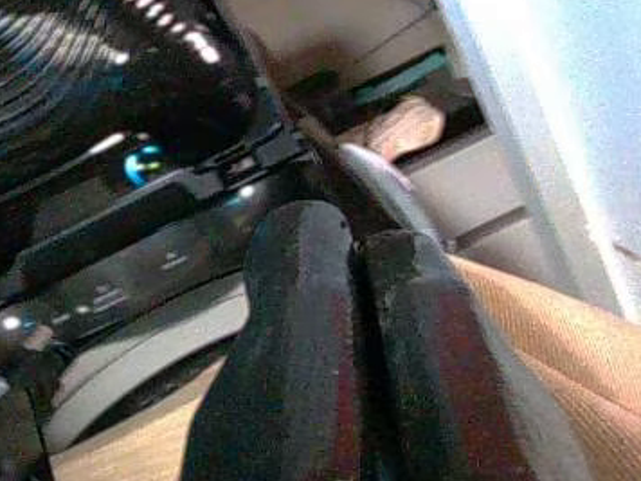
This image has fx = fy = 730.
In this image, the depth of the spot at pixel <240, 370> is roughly 67mm.
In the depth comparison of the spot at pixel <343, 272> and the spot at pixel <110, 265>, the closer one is the spot at pixel <343, 272>.
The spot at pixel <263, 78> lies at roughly 772mm from the camera.
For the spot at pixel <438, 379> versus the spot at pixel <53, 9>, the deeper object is the spot at pixel <53, 9>.
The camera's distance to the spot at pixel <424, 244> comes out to 87mm.
